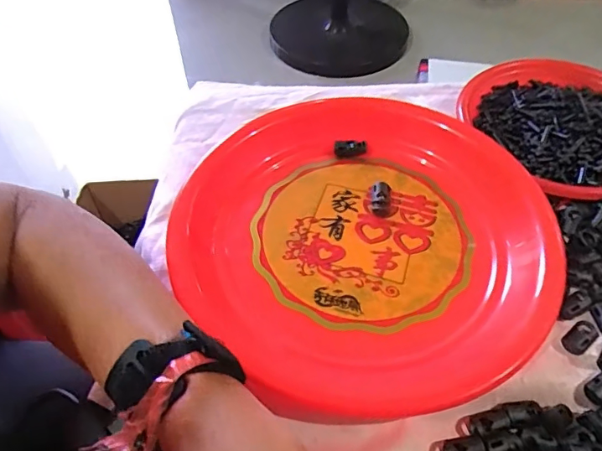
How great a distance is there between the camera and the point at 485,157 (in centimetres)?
37.0

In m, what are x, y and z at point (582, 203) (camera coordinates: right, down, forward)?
(0.206, -0.016, 0.351)

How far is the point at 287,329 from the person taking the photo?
306mm

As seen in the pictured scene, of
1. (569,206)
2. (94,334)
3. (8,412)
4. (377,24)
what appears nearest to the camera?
(94,334)

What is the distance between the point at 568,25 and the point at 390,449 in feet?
5.767

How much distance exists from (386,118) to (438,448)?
0.255 m

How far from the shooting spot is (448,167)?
378 mm

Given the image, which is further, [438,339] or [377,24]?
[377,24]

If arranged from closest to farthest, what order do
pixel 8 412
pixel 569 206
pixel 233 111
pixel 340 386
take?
pixel 340 386
pixel 8 412
pixel 569 206
pixel 233 111

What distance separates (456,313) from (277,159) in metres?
0.184

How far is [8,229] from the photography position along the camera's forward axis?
25.0cm

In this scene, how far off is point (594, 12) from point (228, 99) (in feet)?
5.268

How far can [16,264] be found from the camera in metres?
0.249

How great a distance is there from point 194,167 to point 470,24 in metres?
1.494

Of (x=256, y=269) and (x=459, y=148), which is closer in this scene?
(x=256, y=269)

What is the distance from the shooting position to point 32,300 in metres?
0.252

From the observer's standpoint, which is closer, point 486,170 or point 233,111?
point 486,170

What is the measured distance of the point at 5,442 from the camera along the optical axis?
0.307 m

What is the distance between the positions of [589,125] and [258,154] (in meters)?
0.266

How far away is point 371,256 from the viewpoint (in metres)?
0.339

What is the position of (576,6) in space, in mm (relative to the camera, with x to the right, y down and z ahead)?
(880, -700, 1536)

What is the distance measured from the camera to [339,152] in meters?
0.400

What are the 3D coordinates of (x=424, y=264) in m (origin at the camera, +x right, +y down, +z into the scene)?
(0.086, 0.027, 0.335)
